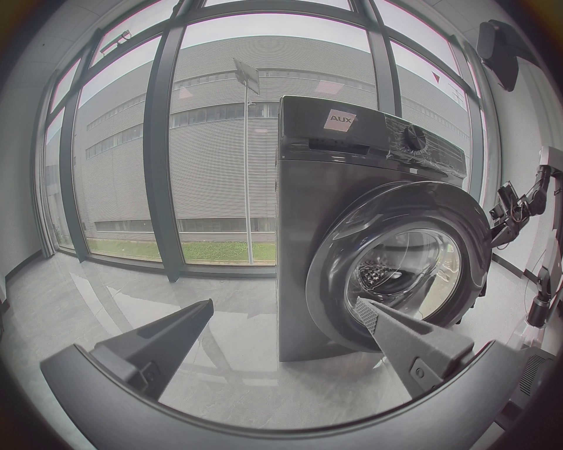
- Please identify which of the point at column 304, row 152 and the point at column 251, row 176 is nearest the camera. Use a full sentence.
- The nearer to the camera, of the point at column 304, row 152 and the point at column 251, row 176, is the point at column 304, row 152.
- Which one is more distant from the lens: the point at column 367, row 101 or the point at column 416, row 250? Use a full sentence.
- Of the point at column 367, row 101 and the point at column 416, row 250, the more remote from the camera is the point at column 367, row 101.
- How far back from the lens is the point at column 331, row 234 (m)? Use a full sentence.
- The point at column 331, row 234 has a depth from the camera of 0.268 meters.
